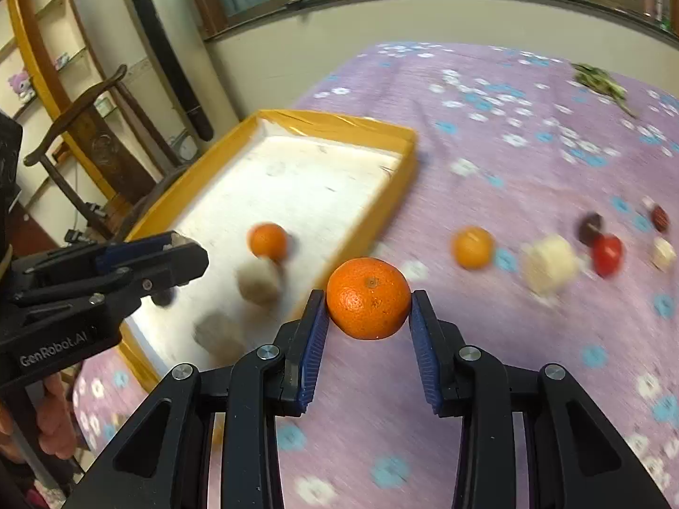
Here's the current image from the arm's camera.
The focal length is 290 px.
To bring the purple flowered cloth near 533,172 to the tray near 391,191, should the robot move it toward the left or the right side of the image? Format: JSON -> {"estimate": "left"}
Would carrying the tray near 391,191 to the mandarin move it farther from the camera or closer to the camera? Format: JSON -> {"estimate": "closer"}
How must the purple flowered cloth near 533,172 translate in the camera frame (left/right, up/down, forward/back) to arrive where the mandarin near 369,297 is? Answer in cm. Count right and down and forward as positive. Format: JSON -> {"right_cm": -16.7, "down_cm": 7.7, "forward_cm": -14.9}
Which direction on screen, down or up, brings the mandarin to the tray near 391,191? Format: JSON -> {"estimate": "up"}
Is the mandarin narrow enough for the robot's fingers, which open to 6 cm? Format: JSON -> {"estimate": true}
